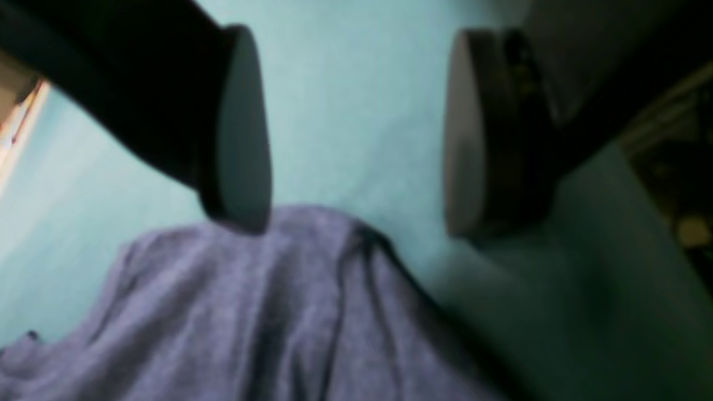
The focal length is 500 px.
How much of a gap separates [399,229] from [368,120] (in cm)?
4.5

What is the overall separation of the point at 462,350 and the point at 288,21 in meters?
0.188

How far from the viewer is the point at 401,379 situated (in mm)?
111

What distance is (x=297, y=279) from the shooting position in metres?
0.141

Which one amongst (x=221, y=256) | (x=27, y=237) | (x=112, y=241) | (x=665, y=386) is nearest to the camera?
(x=665, y=386)

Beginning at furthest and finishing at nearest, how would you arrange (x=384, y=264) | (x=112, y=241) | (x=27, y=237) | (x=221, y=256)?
(x=27, y=237), (x=112, y=241), (x=221, y=256), (x=384, y=264)

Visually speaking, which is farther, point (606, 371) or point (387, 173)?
point (387, 173)

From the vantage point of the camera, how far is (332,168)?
0.544 feet

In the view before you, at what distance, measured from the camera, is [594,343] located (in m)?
0.095

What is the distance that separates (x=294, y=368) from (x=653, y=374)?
3.17 inches

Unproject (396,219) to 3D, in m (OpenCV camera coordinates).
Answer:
(0.011, 0.005, 0.137)

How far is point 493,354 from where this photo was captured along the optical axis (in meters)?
0.104

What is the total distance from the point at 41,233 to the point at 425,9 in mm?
392

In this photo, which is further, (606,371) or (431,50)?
(431,50)

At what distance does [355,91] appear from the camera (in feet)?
0.572

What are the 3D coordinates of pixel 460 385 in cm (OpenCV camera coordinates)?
(2.0, 3.6, 10.1)

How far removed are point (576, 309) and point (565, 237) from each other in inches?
0.57

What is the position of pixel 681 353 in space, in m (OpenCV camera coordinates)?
(0.056, 0.026, 0.090)

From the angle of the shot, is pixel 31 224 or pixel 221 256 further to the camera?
pixel 31 224

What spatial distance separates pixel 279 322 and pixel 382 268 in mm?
34

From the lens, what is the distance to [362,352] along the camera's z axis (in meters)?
0.122

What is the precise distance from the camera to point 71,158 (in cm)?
46.0

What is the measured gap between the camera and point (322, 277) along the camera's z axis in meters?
0.136
